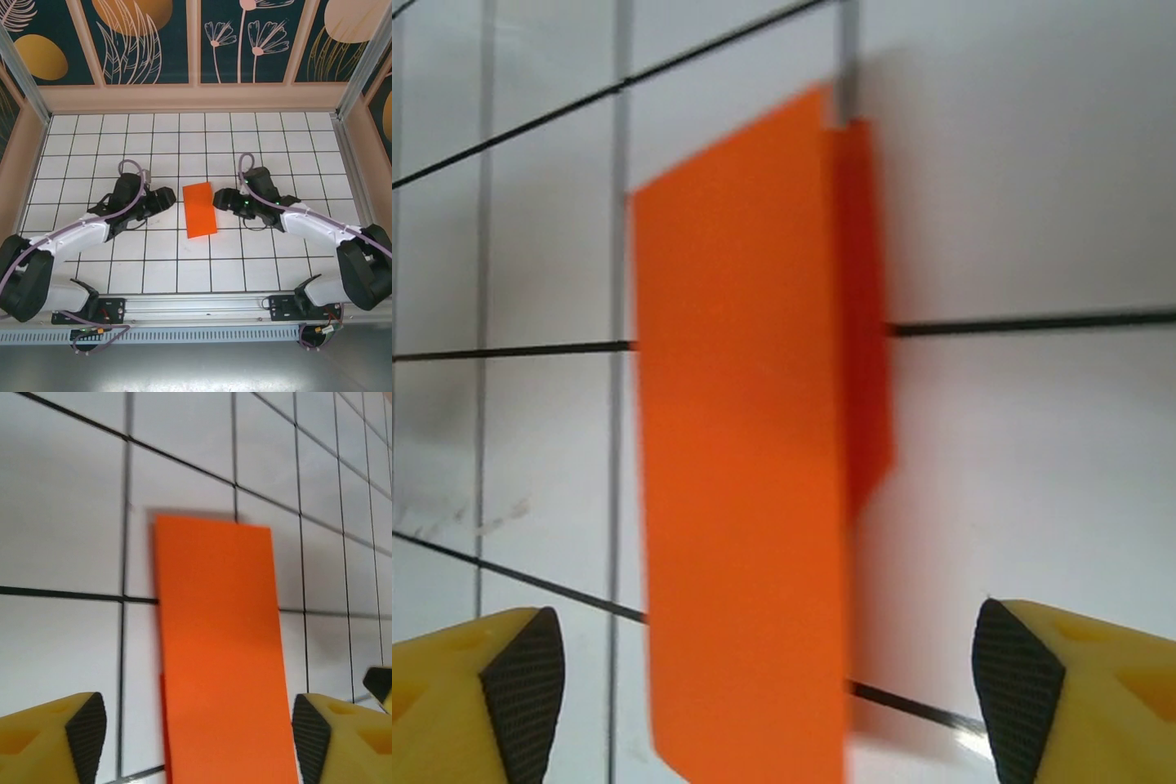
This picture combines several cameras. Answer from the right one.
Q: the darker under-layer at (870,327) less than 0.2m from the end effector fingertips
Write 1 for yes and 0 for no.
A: 1
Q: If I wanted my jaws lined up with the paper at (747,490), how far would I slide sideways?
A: 0.004m to the left.
